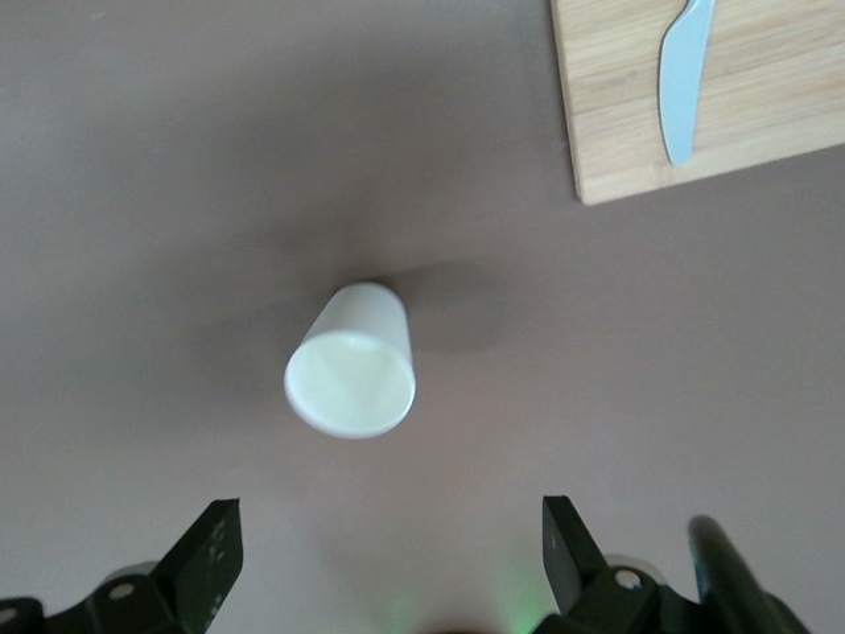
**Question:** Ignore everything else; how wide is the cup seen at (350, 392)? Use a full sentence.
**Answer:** A gripper closing on the cup seen at (350, 392) needs an opening of about 74 mm.

